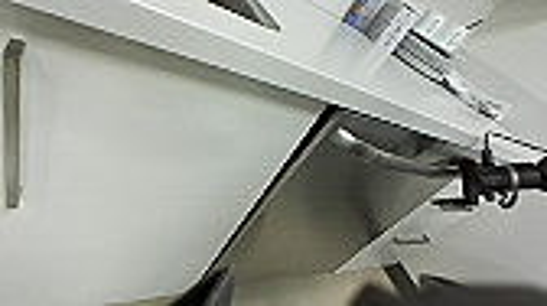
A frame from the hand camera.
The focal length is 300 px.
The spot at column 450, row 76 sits 111.4 centimetres from the camera.
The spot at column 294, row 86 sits 40.7 centimetres from the camera.
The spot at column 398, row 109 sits 52.5 centimetres from the camera.
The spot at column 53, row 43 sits 29.8 centimetres from the camera.
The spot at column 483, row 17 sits 128.4 centimetres from the camera.
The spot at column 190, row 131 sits 44.8 centimetres from the camera.
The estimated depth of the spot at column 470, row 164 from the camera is 71.1 centimetres.
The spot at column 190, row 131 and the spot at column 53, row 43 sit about 19.4 centimetres from each other.
